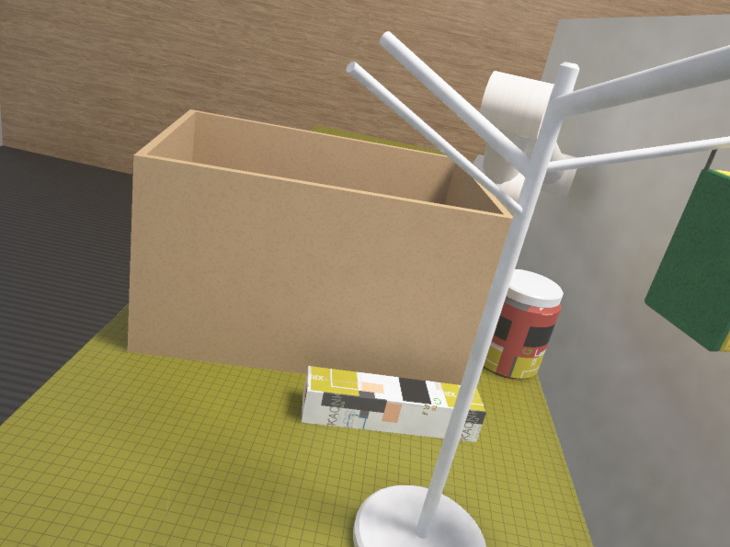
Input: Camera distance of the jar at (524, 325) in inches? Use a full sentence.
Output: Seen from the camera, the jar at (524, 325) lies at a depth of 27.9 in.
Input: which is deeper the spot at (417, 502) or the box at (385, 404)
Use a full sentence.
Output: Of the spot at (417, 502) and the box at (385, 404), the more distant from the viewpoint is the box at (385, 404).
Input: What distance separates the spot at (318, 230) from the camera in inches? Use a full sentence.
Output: The spot at (318, 230) sits 23.5 in from the camera.
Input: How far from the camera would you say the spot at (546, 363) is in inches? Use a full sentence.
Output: The spot at (546, 363) sits 49.8 in from the camera.
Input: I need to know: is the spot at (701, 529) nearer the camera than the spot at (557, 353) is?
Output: Yes.
